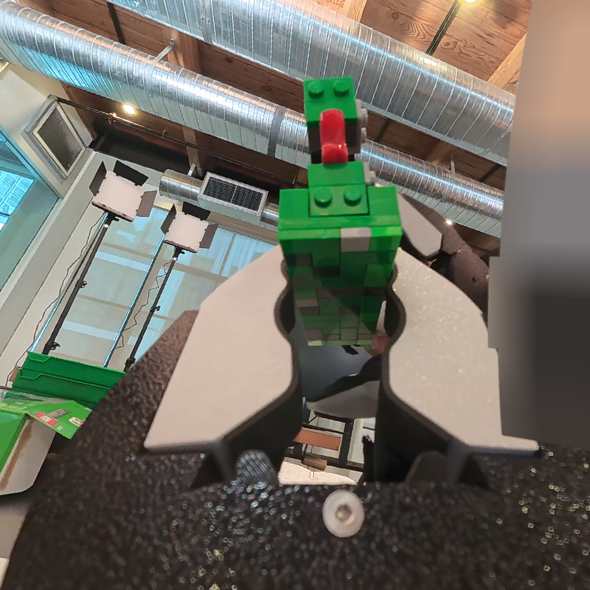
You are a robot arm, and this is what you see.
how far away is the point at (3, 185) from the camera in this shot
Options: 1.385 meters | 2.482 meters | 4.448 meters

4.448 meters

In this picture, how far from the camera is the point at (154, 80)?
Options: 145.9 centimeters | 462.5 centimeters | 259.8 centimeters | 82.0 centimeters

259.8 centimeters

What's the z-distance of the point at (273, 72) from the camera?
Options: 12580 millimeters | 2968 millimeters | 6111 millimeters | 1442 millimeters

2968 millimeters

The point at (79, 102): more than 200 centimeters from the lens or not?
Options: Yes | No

Yes

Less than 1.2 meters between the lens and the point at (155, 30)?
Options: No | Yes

No

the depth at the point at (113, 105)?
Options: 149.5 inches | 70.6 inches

149.5 inches

